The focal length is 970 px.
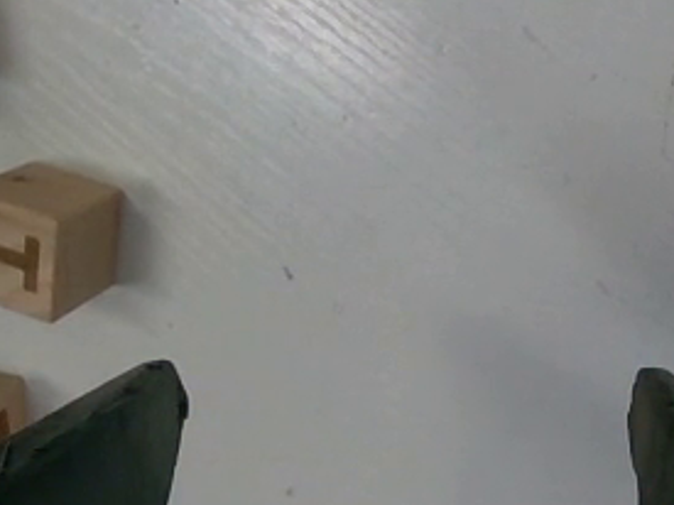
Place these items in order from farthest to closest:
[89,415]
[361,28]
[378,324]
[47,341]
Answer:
1. [47,341]
2. [378,324]
3. [361,28]
4. [89,415]

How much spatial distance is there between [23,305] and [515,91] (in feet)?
0.45

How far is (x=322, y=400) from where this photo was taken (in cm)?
26.9

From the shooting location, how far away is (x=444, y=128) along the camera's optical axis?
0.758 ft

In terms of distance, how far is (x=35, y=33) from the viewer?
0.865 ft

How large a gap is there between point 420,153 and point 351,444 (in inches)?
3.43

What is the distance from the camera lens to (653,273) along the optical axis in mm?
223

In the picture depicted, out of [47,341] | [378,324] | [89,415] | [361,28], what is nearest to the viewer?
[89,415]

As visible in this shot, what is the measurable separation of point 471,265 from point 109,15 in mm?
113

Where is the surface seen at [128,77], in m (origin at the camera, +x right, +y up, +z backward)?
(-0.053, 0.045, -0.258)

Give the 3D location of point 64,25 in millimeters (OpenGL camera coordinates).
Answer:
(-70, 59, -260)

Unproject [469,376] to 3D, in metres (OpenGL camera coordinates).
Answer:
(0.035, -0.032, -0.250)

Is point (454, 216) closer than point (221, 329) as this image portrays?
Yes

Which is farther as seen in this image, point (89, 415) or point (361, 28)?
point (361, 28)

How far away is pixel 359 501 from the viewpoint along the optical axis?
276mm

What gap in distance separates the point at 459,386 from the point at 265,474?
0.225 feet

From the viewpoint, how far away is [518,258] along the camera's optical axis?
0.23 metres

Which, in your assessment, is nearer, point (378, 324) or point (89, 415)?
point (89, 415)

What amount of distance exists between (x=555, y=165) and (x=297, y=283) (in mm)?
77

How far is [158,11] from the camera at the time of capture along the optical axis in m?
0.25

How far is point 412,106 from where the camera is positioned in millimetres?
232

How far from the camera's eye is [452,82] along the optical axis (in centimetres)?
22.7

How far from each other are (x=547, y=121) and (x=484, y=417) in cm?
8.1
